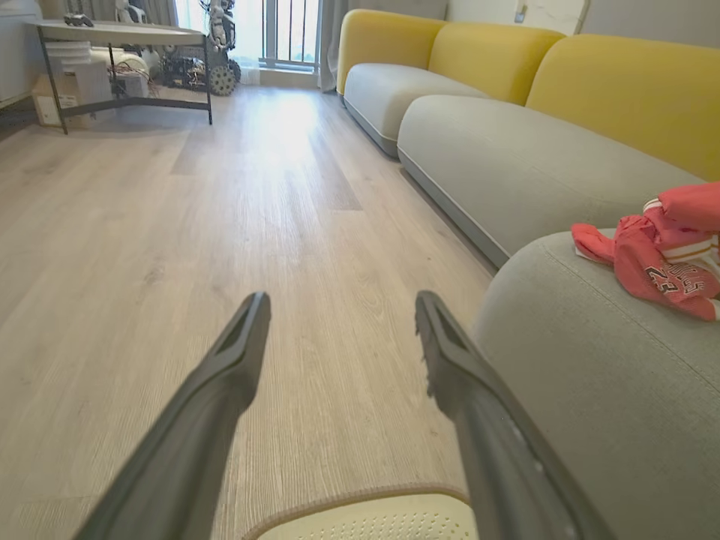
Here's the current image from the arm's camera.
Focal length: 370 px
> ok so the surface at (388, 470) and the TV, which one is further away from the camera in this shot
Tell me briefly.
I don't see any TV in this image.
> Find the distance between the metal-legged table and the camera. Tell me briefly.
Around 154 centimetres.
